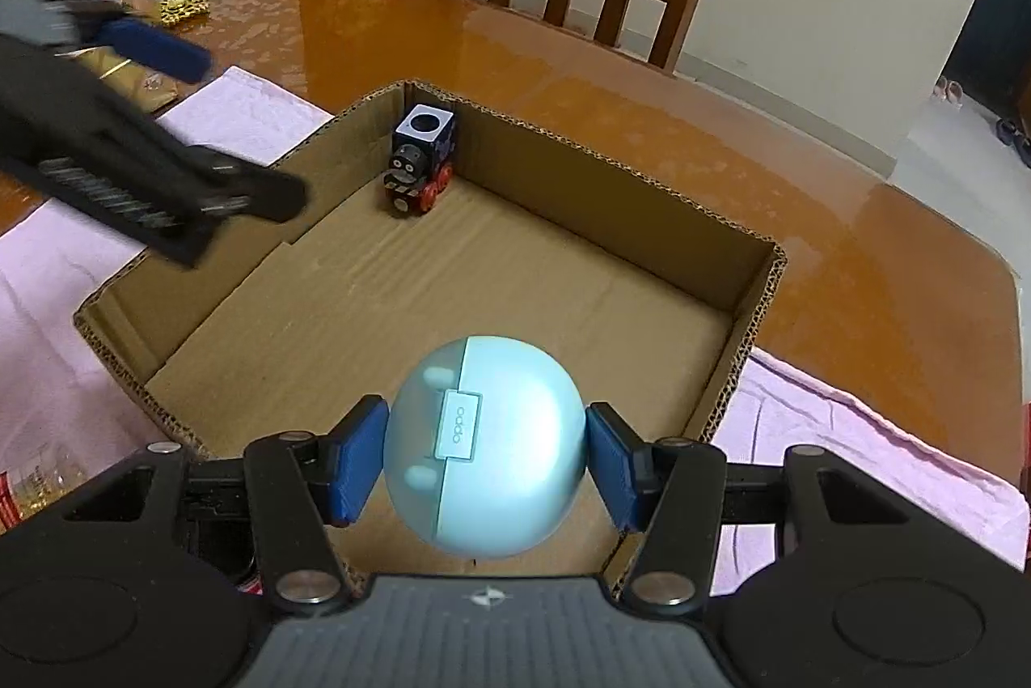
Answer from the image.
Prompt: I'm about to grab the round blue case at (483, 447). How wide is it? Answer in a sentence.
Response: Width-wise, the round blue case at (483, 447) comes in at 5 cm.

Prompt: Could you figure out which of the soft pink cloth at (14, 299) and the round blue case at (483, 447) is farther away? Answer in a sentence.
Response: Between the round blue case at (483, 447) and the soft pink cloth at (14, 299), the one that lies farther from the camera is the soft pink cloth.

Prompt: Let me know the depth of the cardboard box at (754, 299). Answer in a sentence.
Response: From the viewpoint of this photo, the cardboard box at (754, 299) is 28 cm away.

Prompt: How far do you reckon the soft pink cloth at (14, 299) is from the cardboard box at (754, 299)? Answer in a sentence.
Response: The actual distance between the soft pink cloth at (14, 299) and the cardboard box at (754, 299) is close to 45 cm.

